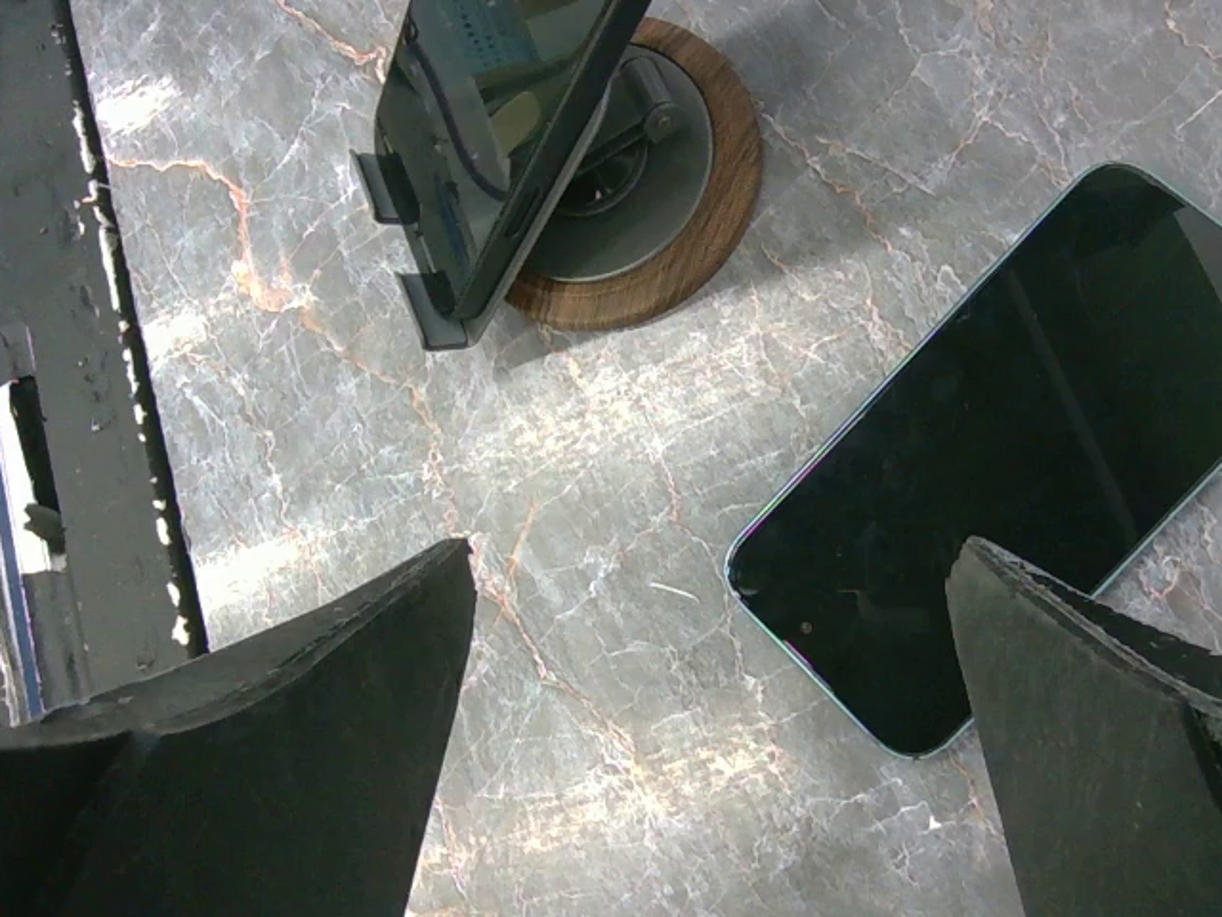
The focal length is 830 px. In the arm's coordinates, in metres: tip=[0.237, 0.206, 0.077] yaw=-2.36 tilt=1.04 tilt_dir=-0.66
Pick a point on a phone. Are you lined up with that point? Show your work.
Phone: pixel (1041, 459)
Going straight down, the gripper lands at: (763, 560)
Gap right in the image ≈ 0.069 m
Gap up in the image ≈ 0.024 m
Image right, in the arm's axes = (cos(yaw), sin(yaw)) = (cos(-2.36), sin(-2.36)) = (-0.710, -0.704)
Image up, in the arm's axes = (-sin(yaw), cos(yaw)) = (0.704, -0.710)
Move = gap right × image right + gap up × image up = 0.069 × (-0.710, -0.704) + 0.024 × (0.704, -0.710) = (-0.032, -0.066) m
Target = tip + move = (0.237, 0.206) + (-0.032, -0.066) = (0.205, 0.140) m
Length of the move = √((-0.032)² + (-0.066)²) = 0.073 m
Lined up (within 0.02 m)? 0.073 ≥ 0.02, so no
